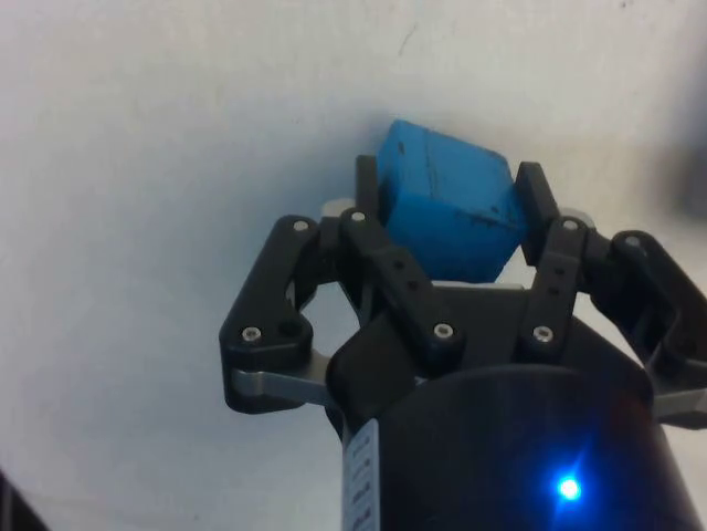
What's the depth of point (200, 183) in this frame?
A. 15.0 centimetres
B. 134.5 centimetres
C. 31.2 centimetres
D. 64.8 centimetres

C

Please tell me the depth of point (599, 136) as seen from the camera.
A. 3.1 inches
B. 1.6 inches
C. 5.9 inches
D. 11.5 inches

D

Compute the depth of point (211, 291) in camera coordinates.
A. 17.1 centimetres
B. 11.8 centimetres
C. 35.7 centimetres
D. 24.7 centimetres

C

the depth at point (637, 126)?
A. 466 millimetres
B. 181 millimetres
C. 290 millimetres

C

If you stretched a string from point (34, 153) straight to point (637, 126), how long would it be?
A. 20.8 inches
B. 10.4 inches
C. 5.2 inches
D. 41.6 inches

B

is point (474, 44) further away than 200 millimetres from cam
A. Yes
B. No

A

